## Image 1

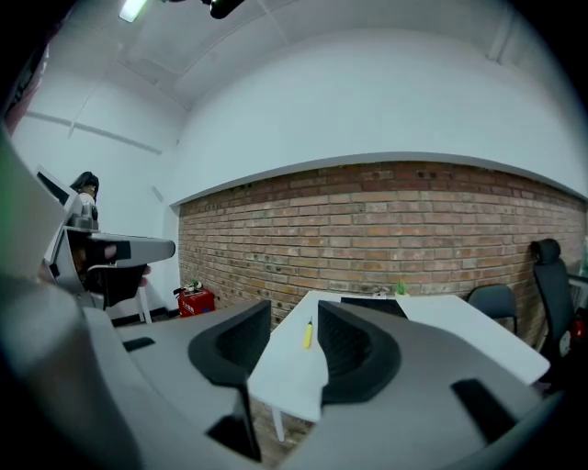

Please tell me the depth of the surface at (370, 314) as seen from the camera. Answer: Depth: 7.4 centimeters.
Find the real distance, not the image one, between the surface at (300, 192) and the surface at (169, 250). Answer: roughly 72.9 centimeters
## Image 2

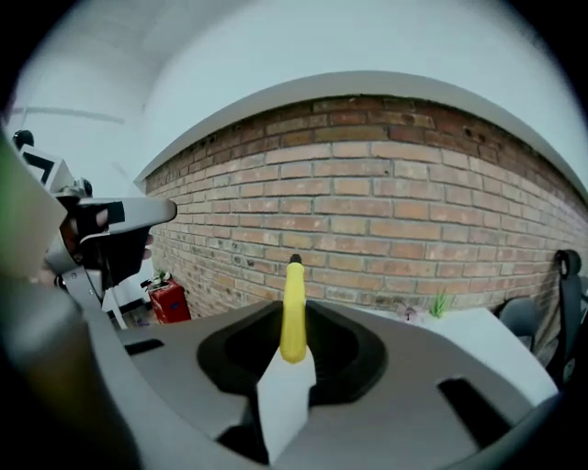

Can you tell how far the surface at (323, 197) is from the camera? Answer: Roughly 41.6 centimeters from the viewpoint.
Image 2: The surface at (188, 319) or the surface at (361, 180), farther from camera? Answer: The surface at (188, 319) sits farther back.
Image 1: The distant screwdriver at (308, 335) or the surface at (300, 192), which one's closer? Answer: Going with the distant screwdriver at (308, 335).
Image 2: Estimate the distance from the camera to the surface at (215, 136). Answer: Approximately 53.7 centimeters.
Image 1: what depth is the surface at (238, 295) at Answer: Close to 95.6 centimeters.
